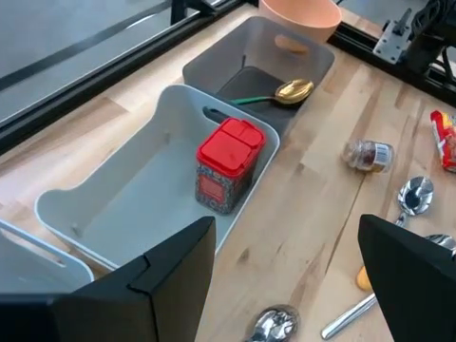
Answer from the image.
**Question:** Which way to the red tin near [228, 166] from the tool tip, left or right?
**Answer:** left

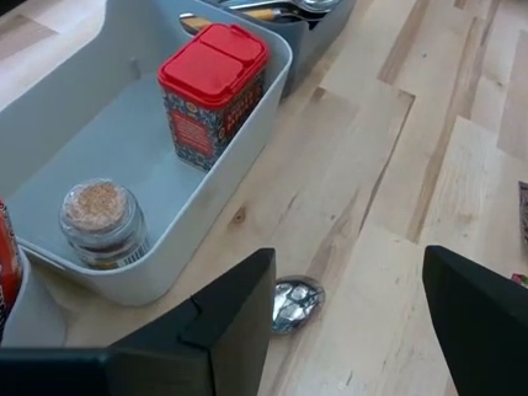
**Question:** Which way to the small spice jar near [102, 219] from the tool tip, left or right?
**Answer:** left

